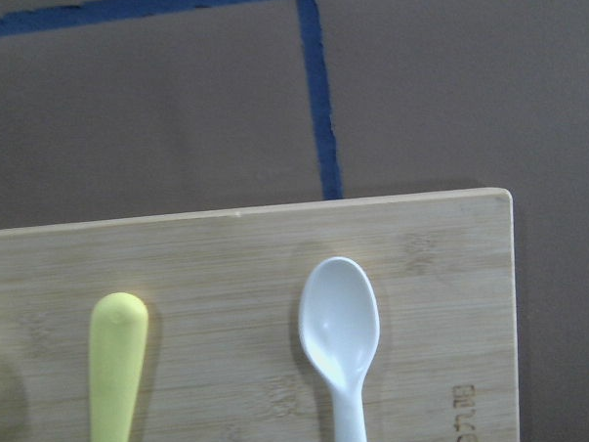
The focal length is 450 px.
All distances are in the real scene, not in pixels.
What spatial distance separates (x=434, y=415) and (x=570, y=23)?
190 millimetres

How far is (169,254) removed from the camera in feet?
0.63

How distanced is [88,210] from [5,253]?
37mm

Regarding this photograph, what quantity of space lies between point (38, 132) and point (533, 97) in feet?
0.74

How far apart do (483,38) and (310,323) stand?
151 mm

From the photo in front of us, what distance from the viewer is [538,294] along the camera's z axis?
0.22 m

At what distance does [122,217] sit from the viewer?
204 millimetres

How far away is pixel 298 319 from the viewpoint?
0.20 m

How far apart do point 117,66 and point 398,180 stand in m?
0.14

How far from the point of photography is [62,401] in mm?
192

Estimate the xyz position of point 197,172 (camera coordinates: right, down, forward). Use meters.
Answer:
(-0.044, -0.022, 0.205)

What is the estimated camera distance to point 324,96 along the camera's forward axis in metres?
0.21

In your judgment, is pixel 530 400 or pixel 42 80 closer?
pixel 42 80

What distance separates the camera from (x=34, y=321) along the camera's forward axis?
18.9 cm

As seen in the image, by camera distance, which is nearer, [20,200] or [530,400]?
[20,200]

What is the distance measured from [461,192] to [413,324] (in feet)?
0.20

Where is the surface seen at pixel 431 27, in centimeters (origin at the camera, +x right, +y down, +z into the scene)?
(6.2, -8.8, 20.7)

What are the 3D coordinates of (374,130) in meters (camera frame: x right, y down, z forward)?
(0.037, -0.041, 0.209)

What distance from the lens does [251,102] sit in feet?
0.67

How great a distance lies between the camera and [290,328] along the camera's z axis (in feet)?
0.65
